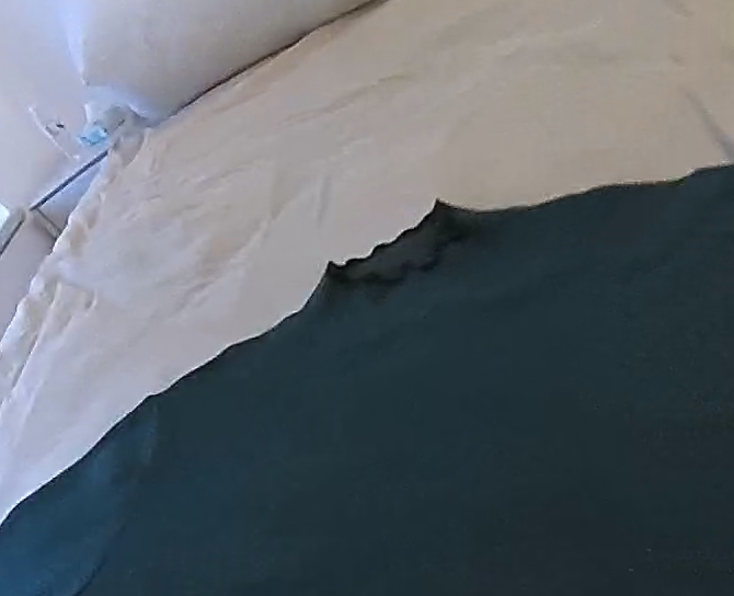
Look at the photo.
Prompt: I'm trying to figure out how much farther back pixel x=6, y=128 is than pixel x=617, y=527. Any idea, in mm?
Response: 1711 millimeters.

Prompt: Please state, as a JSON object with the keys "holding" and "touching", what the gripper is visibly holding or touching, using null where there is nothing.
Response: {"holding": null, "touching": null}

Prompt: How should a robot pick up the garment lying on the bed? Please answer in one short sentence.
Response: It should pinch a fold of the fabric gently and lift slowly, without catching the sheet beneath.

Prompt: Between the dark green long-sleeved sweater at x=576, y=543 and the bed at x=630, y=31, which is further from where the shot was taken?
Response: The bed.

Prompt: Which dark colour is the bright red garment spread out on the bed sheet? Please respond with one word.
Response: Green

